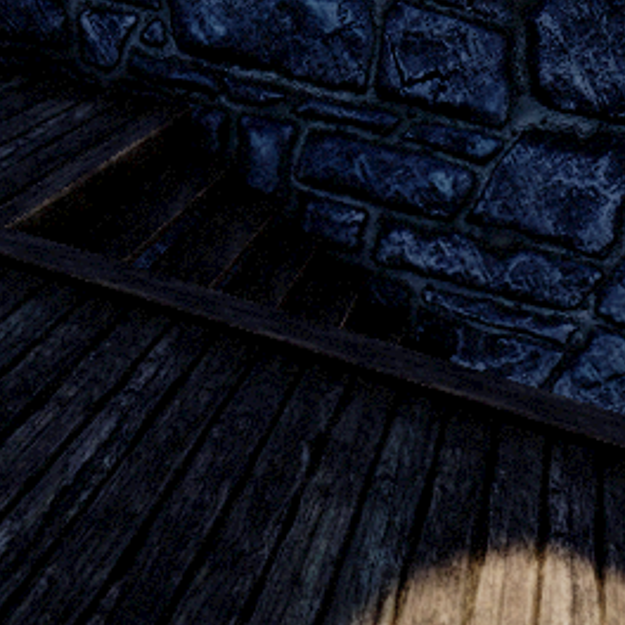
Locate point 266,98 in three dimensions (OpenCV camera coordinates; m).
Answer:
(-0.28, -1.33, 4.58)

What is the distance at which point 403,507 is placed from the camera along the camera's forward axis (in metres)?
2.45

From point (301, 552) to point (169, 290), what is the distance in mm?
1278

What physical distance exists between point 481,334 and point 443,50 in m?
1.88

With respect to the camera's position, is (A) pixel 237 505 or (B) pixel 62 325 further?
(B) pixel 62 325

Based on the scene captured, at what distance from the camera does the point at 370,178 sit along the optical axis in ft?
15.2

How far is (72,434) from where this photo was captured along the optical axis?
2.54 meters

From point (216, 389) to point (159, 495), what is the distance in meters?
0.50

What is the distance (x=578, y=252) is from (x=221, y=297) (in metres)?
2.40

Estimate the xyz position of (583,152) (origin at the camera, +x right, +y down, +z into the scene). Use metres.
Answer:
(1.53, -0.91, 4.13)

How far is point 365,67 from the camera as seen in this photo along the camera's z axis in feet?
14.0

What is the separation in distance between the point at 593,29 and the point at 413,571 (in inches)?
116

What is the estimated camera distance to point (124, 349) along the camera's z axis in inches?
114

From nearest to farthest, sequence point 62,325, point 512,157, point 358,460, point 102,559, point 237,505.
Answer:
1. point 102,559
2. point 237,505
3. point 358,460
4. point 62,325
5. point 512,157

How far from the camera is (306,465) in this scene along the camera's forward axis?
254cm

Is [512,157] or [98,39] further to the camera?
[98,39]

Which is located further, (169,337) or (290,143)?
(290,143)

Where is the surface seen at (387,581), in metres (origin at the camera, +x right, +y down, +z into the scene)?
(0.22, 0.75, 2.23)

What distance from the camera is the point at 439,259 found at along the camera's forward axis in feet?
15.7

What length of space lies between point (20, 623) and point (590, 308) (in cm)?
368

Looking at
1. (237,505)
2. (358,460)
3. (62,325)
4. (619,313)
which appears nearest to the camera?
(237,505)

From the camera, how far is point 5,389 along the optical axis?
104 inches

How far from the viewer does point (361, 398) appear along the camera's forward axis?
2832 millimetres
